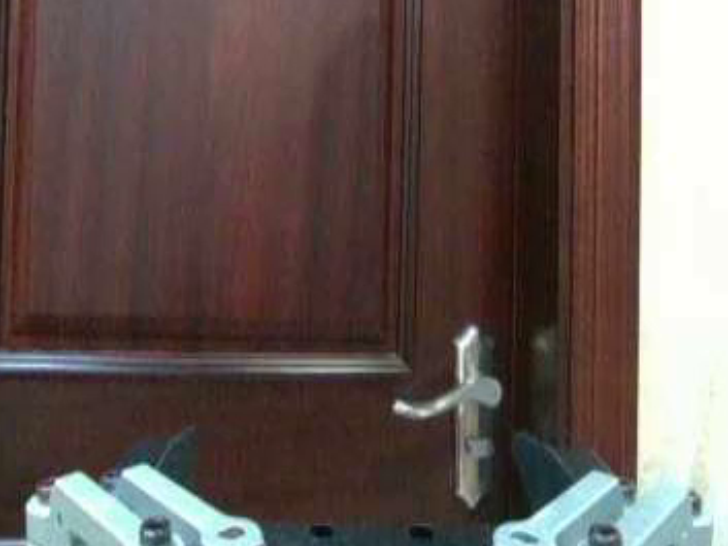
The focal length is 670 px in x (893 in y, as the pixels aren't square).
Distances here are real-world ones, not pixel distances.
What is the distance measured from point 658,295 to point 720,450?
134 mm

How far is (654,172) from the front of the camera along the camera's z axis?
0.690 m

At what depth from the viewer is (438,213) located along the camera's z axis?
736mm

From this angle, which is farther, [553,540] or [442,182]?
[442,182]

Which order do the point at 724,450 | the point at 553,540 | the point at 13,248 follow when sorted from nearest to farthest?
the point at 553,540
the point at 13,248
the point at 724,450

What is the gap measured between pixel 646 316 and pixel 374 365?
0.273 m

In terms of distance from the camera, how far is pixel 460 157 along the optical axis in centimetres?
74.2

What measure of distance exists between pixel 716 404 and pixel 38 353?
67.5 centimetres

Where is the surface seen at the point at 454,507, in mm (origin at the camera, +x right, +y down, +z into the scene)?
(95, 184, 729)

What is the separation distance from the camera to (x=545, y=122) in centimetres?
69.9

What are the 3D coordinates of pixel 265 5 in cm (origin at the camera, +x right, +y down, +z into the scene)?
(-10.5, -21.4, 69.7)

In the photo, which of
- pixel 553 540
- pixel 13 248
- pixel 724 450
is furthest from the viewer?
pixel 724 450

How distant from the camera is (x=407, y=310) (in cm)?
72.8

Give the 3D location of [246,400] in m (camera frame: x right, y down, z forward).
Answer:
(-0.120, 0.095, 0.684)

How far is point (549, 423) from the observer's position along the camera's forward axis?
26.68 inches

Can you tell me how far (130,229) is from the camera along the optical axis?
0.666 m

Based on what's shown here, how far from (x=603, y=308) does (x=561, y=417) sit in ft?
0.287

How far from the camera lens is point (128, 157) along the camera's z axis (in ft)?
2.186

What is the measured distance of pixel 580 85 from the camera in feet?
2.165

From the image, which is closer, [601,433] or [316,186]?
[601,433]

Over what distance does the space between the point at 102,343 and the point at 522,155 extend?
1.521 ft

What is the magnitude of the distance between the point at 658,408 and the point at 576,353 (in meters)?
0.105
